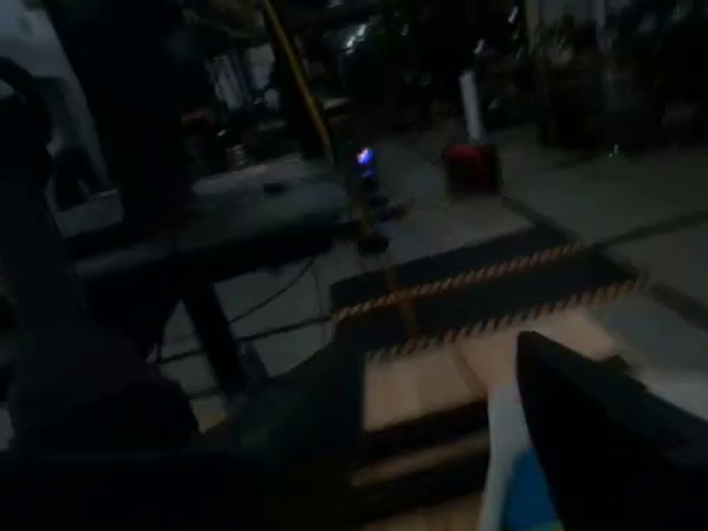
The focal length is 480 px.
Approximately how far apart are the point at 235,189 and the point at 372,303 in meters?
1.697

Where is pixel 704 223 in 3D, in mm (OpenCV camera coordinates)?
(1925, -233, 2453)

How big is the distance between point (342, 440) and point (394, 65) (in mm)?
5046

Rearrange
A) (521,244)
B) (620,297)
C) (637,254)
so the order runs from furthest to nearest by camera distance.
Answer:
1. (521,244)
2. (637,254)
3. (620,297)

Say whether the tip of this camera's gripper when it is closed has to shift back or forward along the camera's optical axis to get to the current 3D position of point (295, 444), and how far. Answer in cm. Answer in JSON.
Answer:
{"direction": "back", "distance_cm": 4.8}

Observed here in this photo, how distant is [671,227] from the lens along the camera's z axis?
248.8cm

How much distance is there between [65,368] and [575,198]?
3.381 m

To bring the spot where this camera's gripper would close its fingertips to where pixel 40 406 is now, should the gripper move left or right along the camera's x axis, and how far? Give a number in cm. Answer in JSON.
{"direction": "left", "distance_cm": 19.1}

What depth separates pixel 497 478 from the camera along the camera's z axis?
26.9 cm

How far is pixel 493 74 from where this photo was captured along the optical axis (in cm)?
464.2

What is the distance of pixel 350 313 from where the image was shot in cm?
240.9

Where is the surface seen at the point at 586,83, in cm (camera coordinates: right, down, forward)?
(201.2, -158.1, 397.3)

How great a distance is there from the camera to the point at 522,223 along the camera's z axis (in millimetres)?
2953

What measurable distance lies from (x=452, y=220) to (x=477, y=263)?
0.759 metres

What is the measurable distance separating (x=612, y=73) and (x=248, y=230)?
13.895ft

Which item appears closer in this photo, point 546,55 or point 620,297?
point 620,297

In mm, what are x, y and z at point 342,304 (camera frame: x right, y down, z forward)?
(-51, 202, 2499)

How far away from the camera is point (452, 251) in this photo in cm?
282.8

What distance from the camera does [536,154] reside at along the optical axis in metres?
4.430

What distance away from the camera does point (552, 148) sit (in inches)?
173.26

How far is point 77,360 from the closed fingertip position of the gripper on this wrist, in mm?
264

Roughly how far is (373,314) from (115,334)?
6.717 feet

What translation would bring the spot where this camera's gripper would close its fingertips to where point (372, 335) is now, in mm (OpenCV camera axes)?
(67, 296, 2056)

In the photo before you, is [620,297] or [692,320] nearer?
[692,320]

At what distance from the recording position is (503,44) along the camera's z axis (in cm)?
452.6

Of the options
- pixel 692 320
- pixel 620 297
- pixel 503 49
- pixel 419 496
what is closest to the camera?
pixel 419 496

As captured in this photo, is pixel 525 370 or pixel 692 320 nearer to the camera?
pixel 525 370
